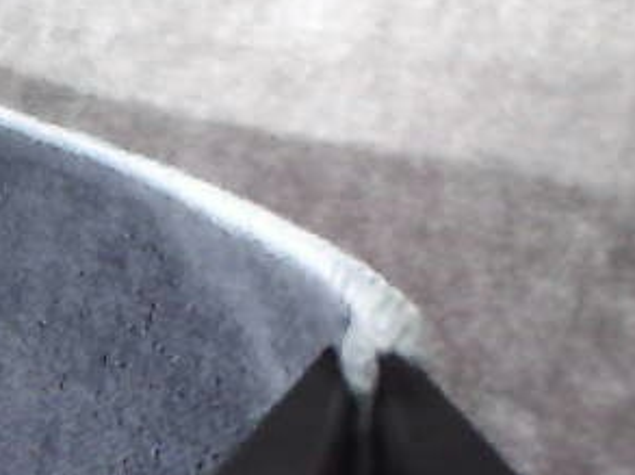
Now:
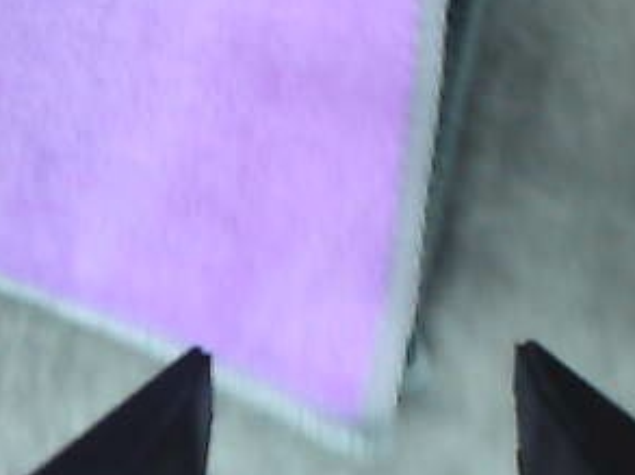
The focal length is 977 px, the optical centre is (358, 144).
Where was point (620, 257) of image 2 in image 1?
out of view
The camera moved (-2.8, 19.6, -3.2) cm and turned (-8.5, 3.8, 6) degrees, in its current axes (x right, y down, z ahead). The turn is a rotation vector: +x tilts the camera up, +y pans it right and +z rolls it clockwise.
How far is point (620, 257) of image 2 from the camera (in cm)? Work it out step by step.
Match in image 1: out of view, so can't triangulate
Estimated depth ≈ 16.9 cm
